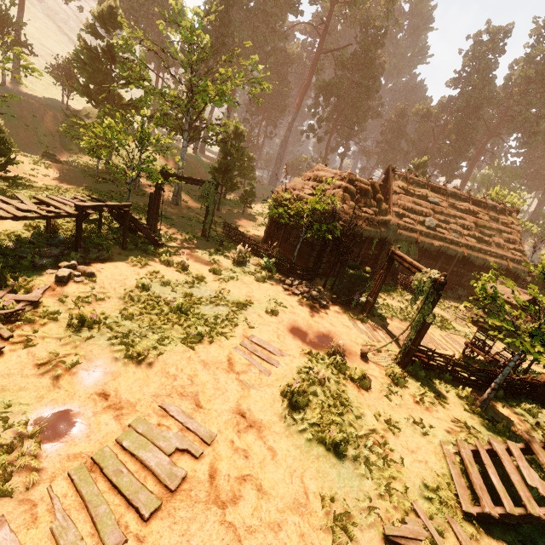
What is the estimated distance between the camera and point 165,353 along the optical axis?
7059mm

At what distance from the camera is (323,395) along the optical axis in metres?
7.40

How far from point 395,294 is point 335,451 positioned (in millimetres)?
13702

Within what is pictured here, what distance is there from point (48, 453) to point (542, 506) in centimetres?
1035

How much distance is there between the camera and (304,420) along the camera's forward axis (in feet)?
21.8

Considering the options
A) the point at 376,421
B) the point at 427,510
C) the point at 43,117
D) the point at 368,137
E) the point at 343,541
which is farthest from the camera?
the point at 368,137

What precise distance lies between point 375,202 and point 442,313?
8.26 m

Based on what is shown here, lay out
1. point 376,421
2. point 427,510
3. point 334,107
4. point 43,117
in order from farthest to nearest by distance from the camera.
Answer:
point 334,107 > point 43,117 > point 376,421 > point 427,510

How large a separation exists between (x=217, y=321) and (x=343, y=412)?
15.5 feet

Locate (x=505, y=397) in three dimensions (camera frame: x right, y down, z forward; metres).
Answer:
(8.69, 4.65, 10.16)

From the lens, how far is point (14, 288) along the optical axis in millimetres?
7582

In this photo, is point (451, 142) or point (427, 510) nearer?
point (427, 510)

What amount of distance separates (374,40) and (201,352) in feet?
189

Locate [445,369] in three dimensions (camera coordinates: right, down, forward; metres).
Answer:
(6.88, 3.84, 10.81)

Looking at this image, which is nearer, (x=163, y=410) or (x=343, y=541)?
(x=343, y=541)

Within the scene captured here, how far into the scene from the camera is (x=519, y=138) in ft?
172

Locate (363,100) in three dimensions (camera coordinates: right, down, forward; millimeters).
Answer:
(16141, -30691, 48500)

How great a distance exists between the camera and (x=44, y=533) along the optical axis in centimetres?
380

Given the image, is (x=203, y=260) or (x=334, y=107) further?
(x=334, y=107)

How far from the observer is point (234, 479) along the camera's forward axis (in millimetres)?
5113

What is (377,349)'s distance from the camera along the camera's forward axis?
10.1 metres

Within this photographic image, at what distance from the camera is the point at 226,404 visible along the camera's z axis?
6.37 metres

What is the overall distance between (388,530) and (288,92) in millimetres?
63700
